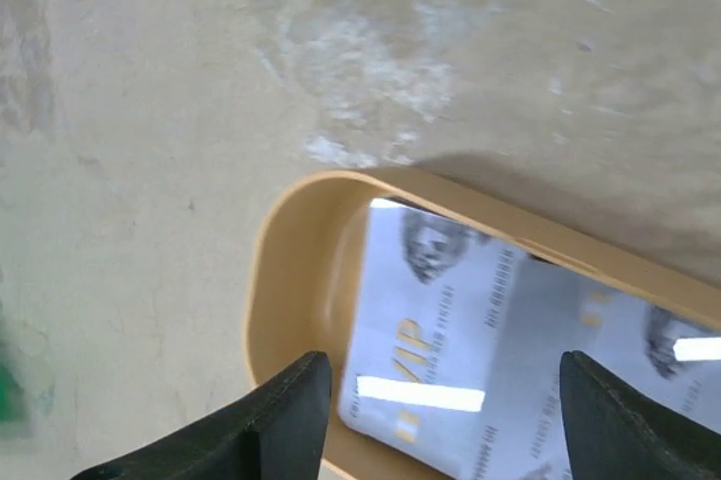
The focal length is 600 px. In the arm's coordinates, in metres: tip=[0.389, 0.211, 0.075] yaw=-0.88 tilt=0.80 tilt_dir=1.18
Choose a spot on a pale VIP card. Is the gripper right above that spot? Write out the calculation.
Pale VIP card: pixel (437, 278)
Where the gripper would land: (496, 330)
Offset right in the picture ≈ -0.020 m
Offset up in the picture ≈ 0.015 m
Picture right, in the arm's axes = (cos(yaw), sin(yaw)) = (cos(-0.88), sin(-0.88)) = (0.637, -0.771)
Picture up, in the arm's axes = (-sin(yaw), cos(yaw)) = (0.771, 0.637)
Move = offset right × picture right + offset up × picture up = -0.020 × (0.637, -0.771) + 0.015 × (0.771, 0.637) = (-0.001, 0.025) m
New position = tip + move = (0.389, 0.211) + (-0.001, 0.025) = (0.388, 0.236) m
Distance to move = √((-0.001)² + 0.025²) = 0.025 m
Lined up (within 0.02 m)? 0.025 ≥ 0.02, so no
